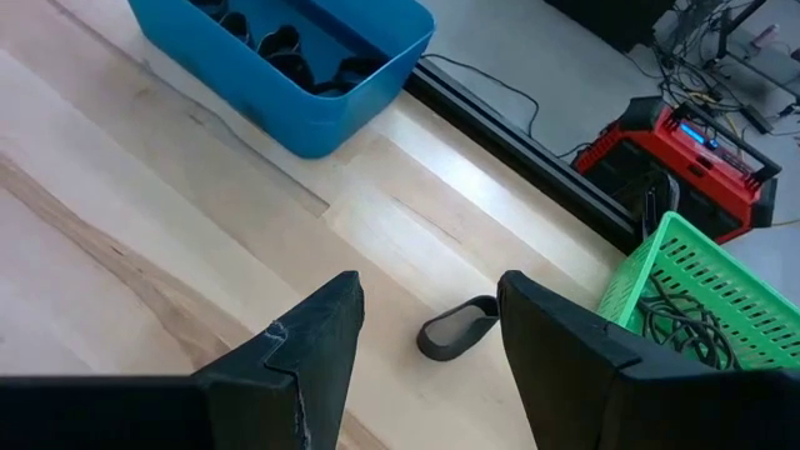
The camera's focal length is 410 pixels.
Question: In the wrist camera's image, what's the vertical gap between the blue basket near <294, 56> and the gripper's pointing direction (inches)?
Answer: Jog 2.5 in up.

Question: What's the hand-relative offset to the green basket near <700, 294> (inches)?
Answer: Move 7.8 in to the right, 3.5 in down and 5.8 in forward.

Question: Left or right: which way must the jaws travel to line up with the blue basket near <294, 56>?
Answer: Confirmed: left.

Question: I need the approach-axis distance from the fingertips to the blue basket near <294, 56>. (Unit: inches)
Answer: 7.7 in more.

